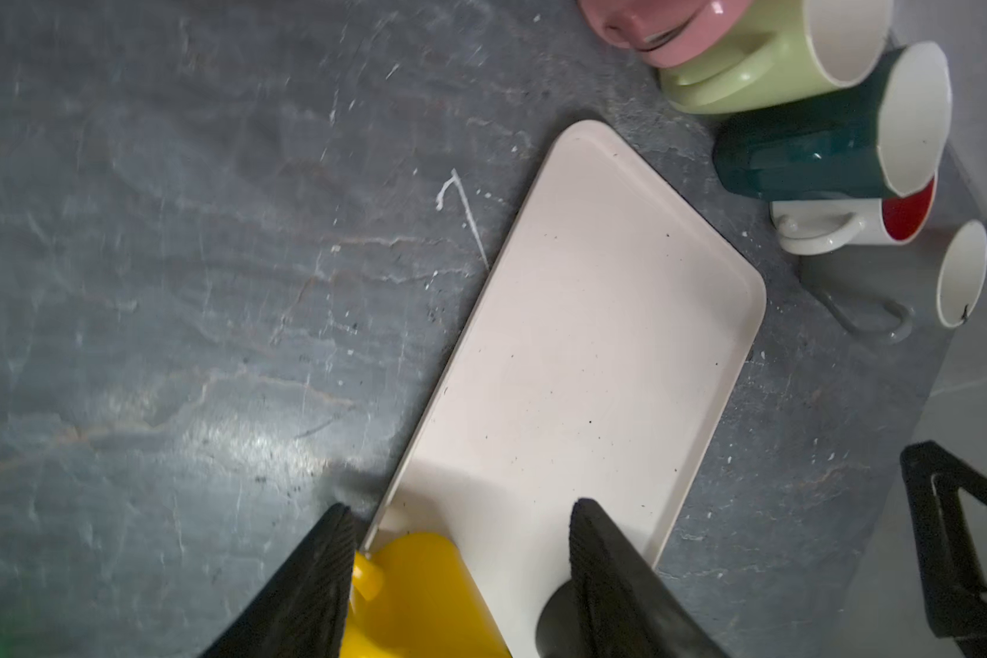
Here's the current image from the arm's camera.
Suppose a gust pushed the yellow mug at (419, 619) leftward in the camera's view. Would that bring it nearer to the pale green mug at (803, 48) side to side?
No.
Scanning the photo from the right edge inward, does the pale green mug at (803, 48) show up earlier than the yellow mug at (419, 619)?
Yes.
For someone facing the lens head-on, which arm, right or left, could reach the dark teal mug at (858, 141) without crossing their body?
Left.
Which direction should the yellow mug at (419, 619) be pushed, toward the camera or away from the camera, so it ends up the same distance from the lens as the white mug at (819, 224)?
Away from the camera.
